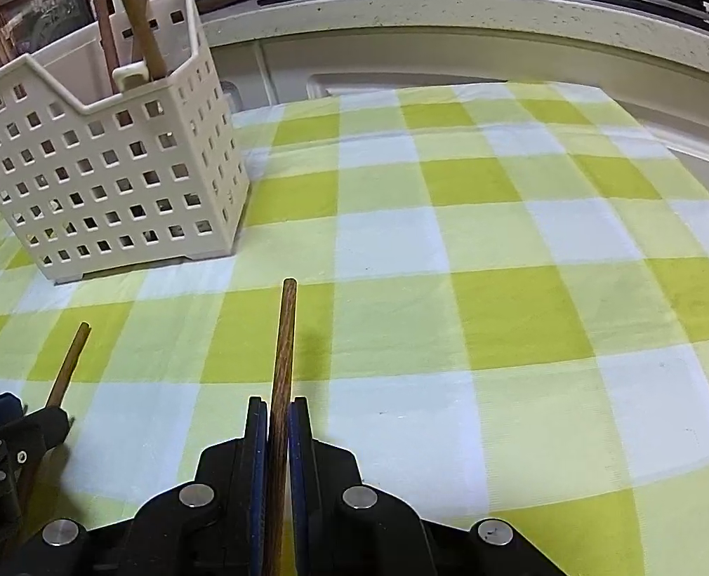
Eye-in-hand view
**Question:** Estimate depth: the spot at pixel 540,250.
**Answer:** about 8.4 in

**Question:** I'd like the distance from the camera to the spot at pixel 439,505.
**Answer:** about 5.1 in

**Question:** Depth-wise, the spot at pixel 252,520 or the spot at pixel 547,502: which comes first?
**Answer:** the spot at pixel 252,520

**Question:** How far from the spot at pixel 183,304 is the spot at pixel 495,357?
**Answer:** about 6.1 in

